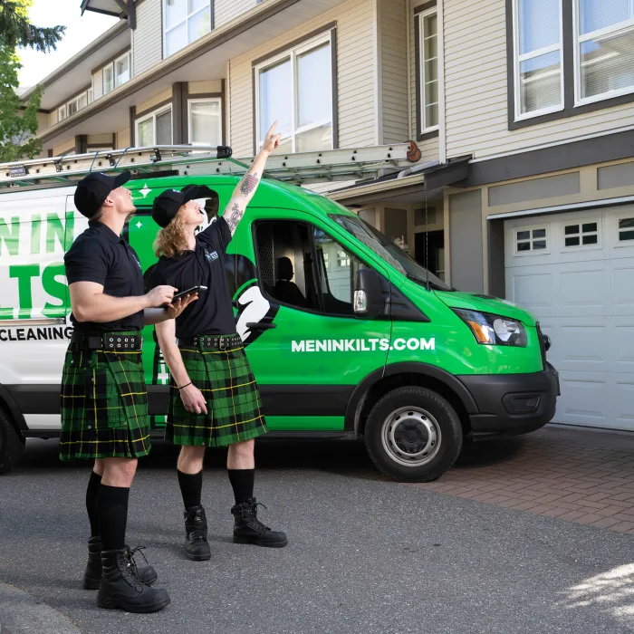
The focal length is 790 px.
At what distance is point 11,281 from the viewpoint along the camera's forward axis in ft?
23.1

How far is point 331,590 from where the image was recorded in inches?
157

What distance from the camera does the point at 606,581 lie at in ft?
13.5

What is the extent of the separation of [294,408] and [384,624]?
10.0 ft

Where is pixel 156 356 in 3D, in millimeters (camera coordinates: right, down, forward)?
(-1376, 337, 6730)

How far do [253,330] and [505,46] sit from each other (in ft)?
19.8

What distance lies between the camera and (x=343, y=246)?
6457 mm

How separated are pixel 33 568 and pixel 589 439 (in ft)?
20.6

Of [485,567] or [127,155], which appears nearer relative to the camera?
[485,567]

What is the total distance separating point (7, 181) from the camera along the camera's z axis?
7574 mm

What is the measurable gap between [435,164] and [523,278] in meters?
2.09

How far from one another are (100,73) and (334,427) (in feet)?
63.8

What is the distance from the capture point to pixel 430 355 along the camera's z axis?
6215 mm

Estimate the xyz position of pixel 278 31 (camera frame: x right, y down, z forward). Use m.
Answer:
(-0.70, -5.22, 14.35)

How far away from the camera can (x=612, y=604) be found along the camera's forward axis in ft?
12.3

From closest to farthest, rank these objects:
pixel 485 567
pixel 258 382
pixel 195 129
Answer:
pixel 485 567, pixel 258 382, pixel 195 129

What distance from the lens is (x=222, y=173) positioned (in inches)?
281

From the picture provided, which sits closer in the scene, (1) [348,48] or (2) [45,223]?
(2) [45,223]

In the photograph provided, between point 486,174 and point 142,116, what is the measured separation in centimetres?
1156

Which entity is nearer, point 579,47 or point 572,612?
point 572,612

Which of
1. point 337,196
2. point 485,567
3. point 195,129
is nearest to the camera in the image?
point 485,567

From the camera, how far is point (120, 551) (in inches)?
146

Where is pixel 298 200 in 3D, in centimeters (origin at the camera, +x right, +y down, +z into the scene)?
(-16, -97, 657)
